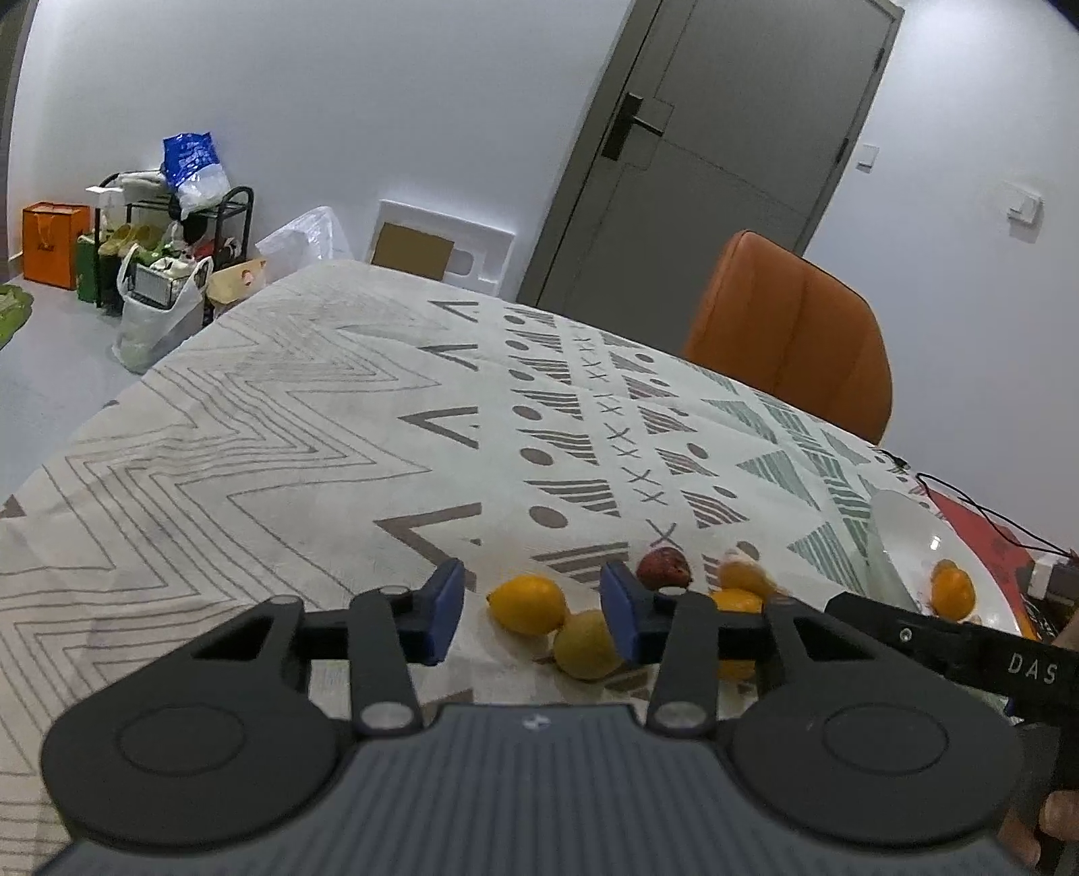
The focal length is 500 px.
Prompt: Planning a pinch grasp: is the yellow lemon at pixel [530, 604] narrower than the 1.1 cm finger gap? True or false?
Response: False.

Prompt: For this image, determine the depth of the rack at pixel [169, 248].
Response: It's roughly 118.1 cm from the lens.

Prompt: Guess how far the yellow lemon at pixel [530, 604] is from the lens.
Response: Depth: 17.5 cm.

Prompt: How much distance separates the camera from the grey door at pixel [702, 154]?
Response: The depth is 135.4 cm.

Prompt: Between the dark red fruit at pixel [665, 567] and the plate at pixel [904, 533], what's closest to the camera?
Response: It's the dark red fruit.

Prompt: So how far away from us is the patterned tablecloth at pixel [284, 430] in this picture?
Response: 21.6 cm from the camera.

